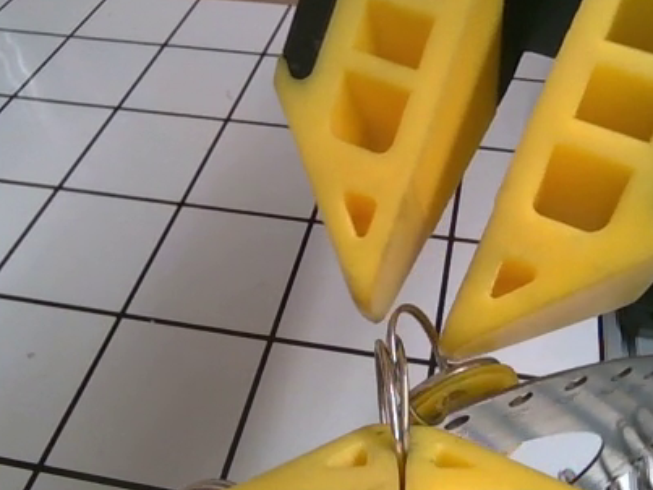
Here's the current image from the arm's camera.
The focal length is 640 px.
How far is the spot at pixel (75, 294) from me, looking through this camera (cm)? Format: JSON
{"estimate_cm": 43.7}
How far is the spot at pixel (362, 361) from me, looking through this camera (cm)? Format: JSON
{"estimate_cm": 38.5}
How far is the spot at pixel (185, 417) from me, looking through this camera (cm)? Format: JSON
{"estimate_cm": 37.2}
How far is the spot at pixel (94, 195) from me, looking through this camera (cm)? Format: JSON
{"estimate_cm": 49.7}
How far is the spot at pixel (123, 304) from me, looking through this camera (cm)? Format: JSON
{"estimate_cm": 42.8}
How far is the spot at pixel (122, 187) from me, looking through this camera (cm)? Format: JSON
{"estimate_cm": 50.1}
